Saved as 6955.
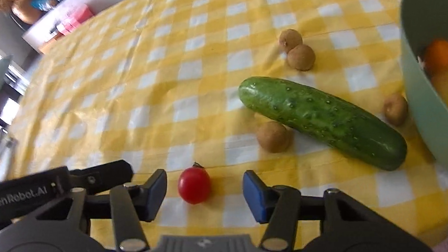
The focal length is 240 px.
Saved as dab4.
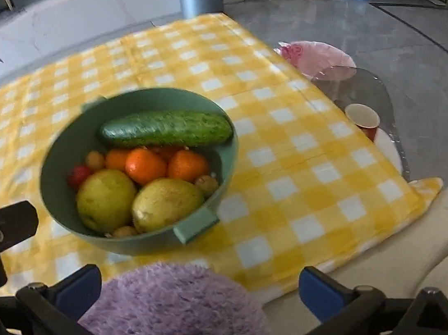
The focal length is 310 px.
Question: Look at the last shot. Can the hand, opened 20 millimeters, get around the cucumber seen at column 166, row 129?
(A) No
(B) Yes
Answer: (A)

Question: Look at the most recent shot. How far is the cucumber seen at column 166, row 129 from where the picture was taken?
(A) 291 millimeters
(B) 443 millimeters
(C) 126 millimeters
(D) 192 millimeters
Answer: (A)

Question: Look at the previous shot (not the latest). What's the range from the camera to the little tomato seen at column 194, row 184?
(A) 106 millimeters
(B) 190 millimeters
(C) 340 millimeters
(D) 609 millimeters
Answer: (B)

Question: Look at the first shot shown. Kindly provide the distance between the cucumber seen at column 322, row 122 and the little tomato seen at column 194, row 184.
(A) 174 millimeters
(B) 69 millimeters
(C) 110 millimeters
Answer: (C)

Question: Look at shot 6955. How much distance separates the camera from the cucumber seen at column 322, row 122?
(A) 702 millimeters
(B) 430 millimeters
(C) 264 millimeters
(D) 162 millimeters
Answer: (D)

